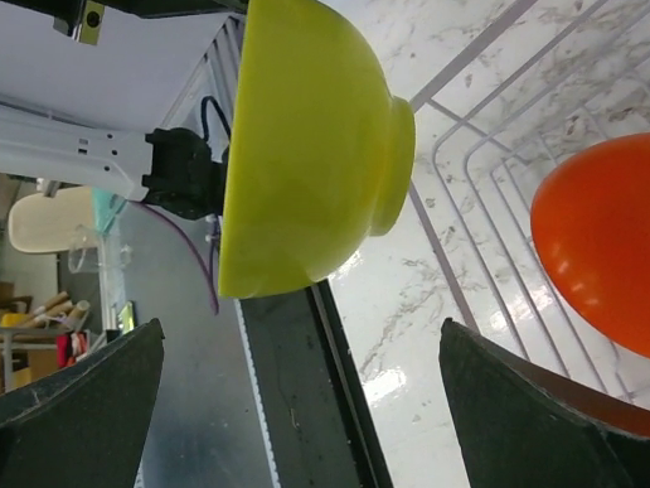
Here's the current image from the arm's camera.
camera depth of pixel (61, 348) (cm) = 327
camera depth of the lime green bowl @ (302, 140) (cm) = 14
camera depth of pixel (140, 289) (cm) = 86
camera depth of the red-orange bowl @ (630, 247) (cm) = 20
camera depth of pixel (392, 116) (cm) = 17
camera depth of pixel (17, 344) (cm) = 328
